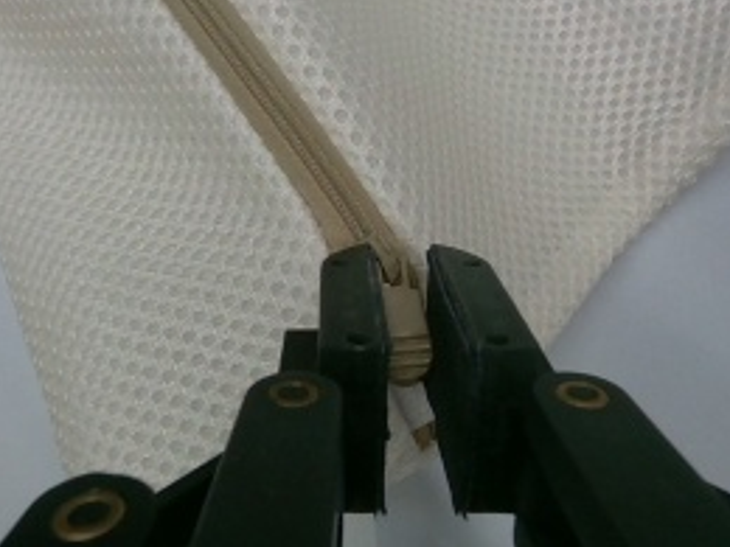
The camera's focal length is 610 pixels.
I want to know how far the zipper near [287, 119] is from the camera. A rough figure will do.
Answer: approx. 0.11 metres
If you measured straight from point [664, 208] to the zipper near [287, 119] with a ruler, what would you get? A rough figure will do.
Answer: approx. 0.09 metres
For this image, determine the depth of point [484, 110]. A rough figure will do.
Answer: approx. 0.15 metres
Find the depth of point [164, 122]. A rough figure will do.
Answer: approx. 0.13 metres
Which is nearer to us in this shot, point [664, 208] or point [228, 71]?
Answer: point [228, 71]
